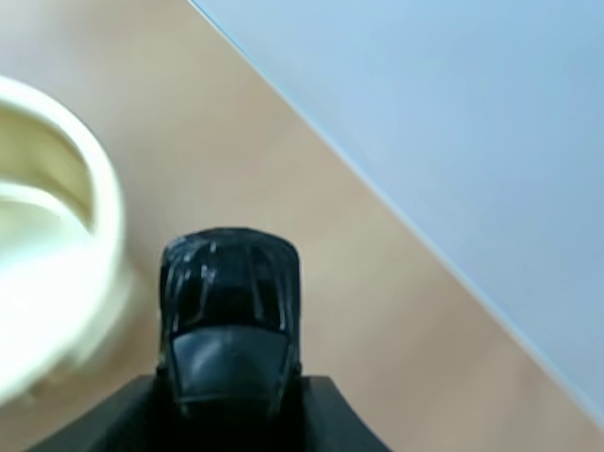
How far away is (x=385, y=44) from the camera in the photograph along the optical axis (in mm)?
308

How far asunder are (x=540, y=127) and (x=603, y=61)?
0.126 feet

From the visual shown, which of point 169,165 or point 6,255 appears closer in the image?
point 6,255

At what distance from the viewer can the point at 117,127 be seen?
0.363m

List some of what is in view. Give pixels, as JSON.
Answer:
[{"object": "car", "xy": [228, 312]}]

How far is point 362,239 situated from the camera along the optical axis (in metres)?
0.343

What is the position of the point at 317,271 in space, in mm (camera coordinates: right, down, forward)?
(9, 27, 330)

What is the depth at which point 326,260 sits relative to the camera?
334 millimetres

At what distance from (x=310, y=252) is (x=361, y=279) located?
3.4 centimetres

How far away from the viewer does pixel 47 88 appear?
1.220 ft

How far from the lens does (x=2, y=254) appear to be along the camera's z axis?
308 millimetres

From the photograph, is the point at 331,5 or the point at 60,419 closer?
the point at 60,419

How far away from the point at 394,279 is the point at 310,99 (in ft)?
0.418

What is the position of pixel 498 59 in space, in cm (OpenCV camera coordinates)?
(9.2, -7.8, 26.7)

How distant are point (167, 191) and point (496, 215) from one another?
7.51 inches

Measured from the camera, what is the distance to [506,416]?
0.989ft

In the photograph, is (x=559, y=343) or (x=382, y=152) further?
(x=382, y=152)

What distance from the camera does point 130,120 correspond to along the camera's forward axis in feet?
1.201
